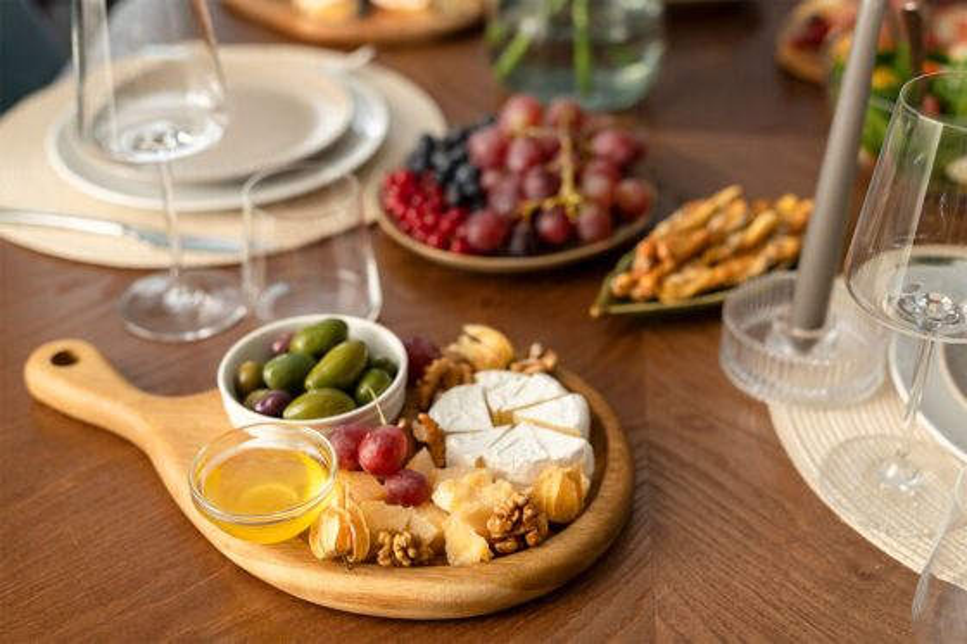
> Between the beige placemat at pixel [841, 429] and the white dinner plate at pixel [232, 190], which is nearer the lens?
The beige placemat is closer to the camera.
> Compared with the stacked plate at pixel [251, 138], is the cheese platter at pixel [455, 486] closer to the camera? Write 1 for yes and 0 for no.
1
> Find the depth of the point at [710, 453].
94.3 cm from the camera.
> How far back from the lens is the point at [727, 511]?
About 90.0 cm.
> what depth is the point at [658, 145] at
127.2 cm.
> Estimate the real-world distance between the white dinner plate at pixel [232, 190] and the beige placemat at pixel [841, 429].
49.0 cm or so.
